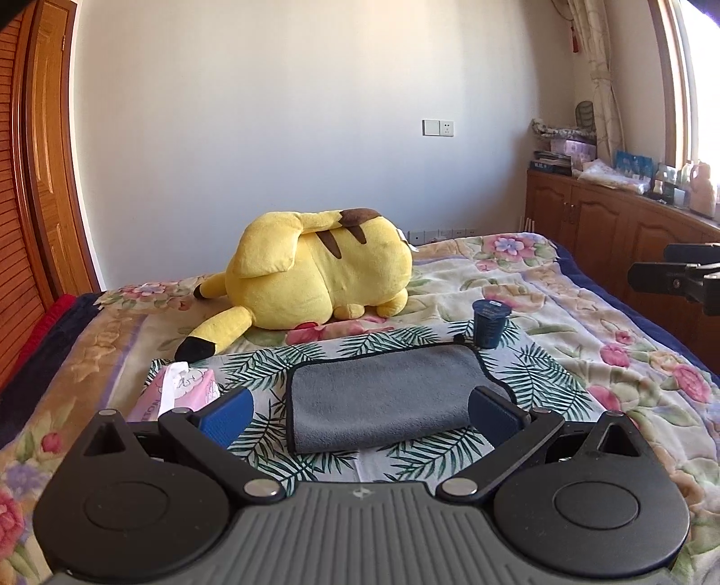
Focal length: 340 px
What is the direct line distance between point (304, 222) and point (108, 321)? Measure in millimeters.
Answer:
roughly 511 millimeters
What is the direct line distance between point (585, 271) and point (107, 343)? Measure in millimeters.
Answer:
roughly 1821 millimeters
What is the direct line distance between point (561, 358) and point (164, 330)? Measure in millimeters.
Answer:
roughly 791 millimeters
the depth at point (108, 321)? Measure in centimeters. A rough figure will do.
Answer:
roughly 60 centimeters
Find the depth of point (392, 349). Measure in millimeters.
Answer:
roughly 536 millimeters
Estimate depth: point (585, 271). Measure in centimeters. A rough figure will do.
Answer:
roughly 136 centimeters
